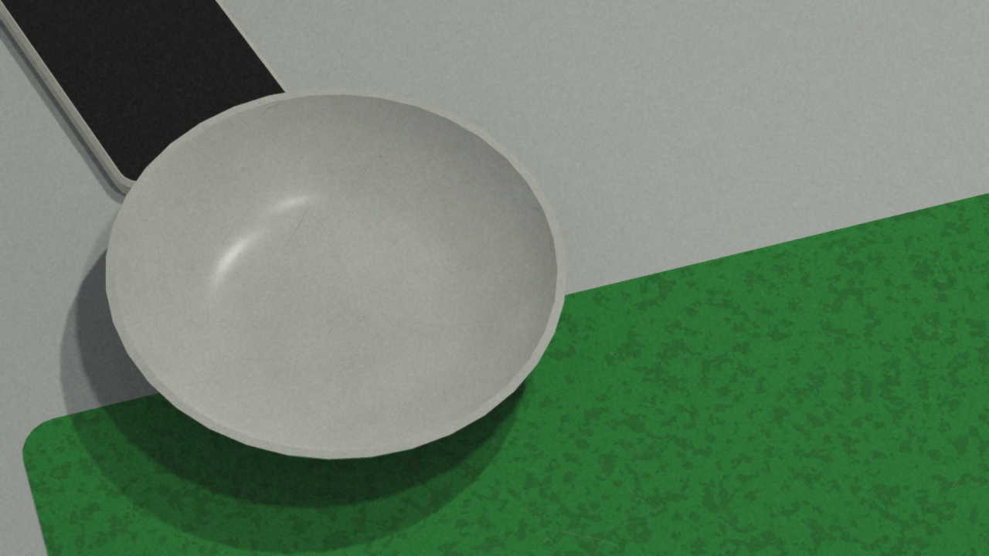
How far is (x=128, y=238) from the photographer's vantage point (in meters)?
0.83

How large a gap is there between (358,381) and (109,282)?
87 millimetres

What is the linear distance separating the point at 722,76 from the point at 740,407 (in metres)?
0.14

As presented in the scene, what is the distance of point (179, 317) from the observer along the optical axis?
0.84m

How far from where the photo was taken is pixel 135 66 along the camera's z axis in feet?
2.96

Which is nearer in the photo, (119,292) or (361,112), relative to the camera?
(119,292)

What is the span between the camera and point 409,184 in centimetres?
87.2

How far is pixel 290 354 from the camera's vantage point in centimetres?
83.8

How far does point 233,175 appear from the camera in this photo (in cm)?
86.4

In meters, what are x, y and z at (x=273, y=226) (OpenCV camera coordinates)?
(-0.075, -0.017, 0.867)

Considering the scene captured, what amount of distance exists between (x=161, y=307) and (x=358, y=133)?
0.09 metres

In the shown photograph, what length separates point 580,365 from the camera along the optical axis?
84.6cm

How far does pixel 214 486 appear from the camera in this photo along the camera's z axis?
31.95 inches

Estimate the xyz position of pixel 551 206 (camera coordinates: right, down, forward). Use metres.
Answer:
(0.019, -0.024, 0.844)

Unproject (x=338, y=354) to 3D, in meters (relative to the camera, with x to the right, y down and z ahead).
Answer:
(-0.051, 0.025, 0.839)

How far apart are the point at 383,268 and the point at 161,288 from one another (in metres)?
0.07

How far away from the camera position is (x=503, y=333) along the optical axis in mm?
835

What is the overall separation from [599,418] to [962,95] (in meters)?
0.20

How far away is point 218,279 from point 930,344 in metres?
0.24
